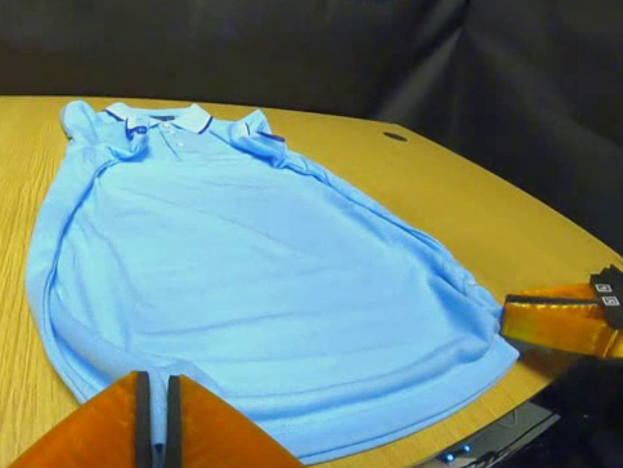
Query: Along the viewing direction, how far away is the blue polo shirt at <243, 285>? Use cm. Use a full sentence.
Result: Relative to the camera, the blue polo shirt at <243, 285> sits at a depth of 25.7 cm.
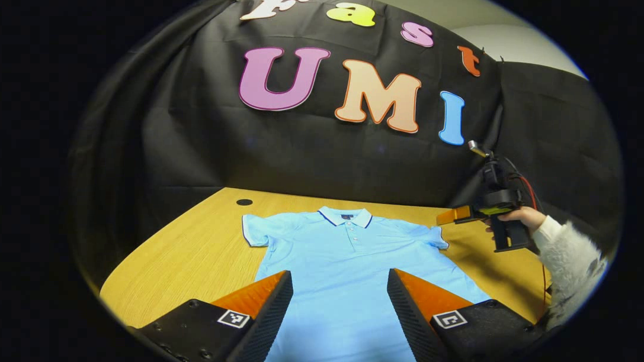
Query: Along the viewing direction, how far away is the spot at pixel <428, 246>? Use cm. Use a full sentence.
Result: Relative to the camera, the spot at pixel <428, 246> sits at a depth of 35.8 cm.
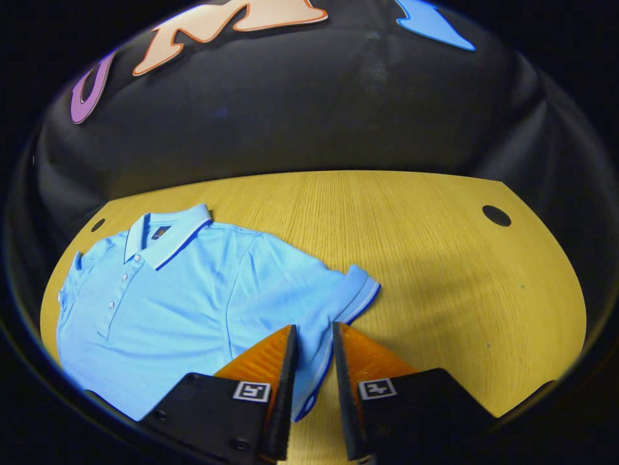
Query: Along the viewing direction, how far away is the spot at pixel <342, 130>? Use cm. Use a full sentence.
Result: Relative to the camera, the spot at pixel <342, 130> sits at a depth of 30.1 cm.
